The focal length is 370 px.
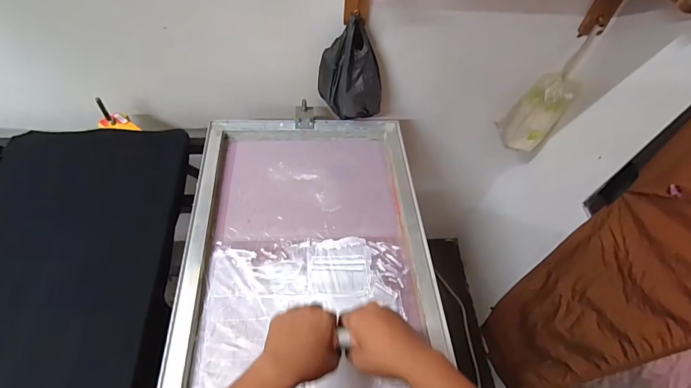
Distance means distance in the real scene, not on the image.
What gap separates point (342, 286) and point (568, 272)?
0.635 meters

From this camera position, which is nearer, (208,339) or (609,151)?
(208,339)

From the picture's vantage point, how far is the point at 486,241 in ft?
4.768

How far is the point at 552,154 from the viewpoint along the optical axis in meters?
1.071

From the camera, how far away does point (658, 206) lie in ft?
2.453

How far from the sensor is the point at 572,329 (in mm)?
933

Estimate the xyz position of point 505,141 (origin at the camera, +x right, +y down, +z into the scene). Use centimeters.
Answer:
(48.0, -15.7, 114.4)

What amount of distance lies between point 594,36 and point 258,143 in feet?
2.656

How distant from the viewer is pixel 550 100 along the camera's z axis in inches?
38.86

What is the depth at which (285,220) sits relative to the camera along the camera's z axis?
30.38 inches

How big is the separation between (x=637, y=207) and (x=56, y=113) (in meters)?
1.580

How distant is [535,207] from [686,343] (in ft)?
1.779

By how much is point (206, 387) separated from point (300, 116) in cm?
62.7

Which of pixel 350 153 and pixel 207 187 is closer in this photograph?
pixel 207 187

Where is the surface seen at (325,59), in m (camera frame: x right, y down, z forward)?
(-0.049, -0.313, 0.869)

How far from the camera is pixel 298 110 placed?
0.944 m

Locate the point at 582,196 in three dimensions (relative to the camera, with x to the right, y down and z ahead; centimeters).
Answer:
(59.7, 0.6, 96.6)

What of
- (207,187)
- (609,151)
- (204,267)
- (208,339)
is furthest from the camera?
(609,151)

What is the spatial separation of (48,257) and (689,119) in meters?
1.203

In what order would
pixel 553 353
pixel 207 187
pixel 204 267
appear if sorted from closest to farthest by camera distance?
1. pixel 204 267
2. pixel 207 187
3. pixel 553 353

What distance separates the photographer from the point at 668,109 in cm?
74.4

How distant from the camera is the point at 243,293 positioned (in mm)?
671

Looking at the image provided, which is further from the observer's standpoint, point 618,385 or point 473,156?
point 473,156
